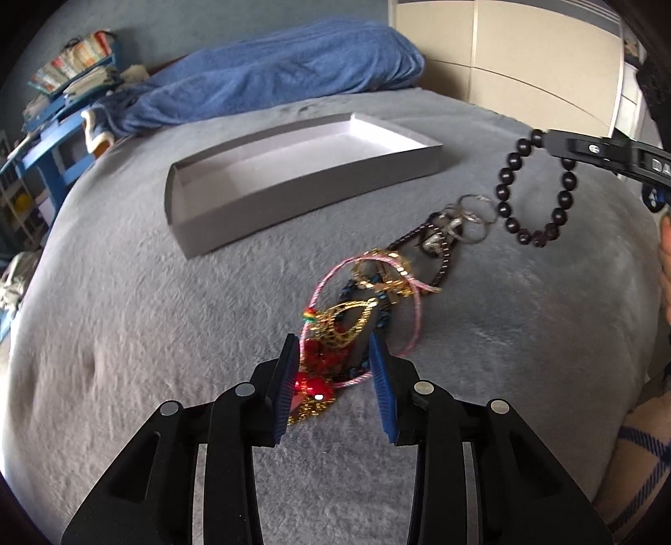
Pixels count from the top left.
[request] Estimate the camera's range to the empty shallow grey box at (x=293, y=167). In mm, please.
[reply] 292 mm.
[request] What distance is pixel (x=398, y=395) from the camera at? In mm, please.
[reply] 74 mm.
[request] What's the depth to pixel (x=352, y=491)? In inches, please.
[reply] 3.3 in.
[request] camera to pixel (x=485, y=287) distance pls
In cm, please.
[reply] 15.8 cm.
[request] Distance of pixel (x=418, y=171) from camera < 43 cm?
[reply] Yes.
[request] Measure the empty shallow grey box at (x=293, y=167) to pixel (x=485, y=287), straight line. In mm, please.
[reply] 248 mm.
